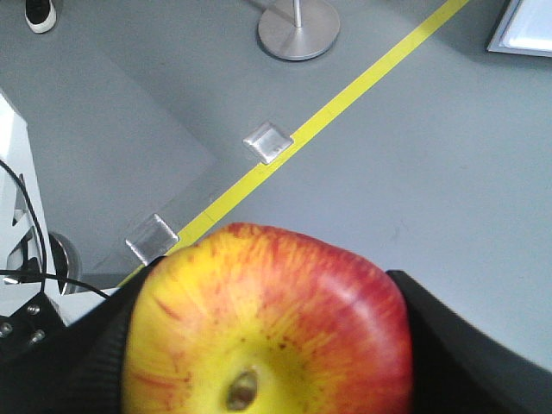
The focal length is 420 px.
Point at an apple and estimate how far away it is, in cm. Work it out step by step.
Location: (260, 319)
Endpoints: (131, 318), (406, 318)
Span in pixels = 406 − 131 = 275 px
Actual span ≈ 6.2 cm
Depth = focal length × actual span / span in pixels = 420 × 6.2 / 275 = 9.5 cm
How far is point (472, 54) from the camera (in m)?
1.381
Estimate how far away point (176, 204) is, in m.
1.246
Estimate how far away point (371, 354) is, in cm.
9.2
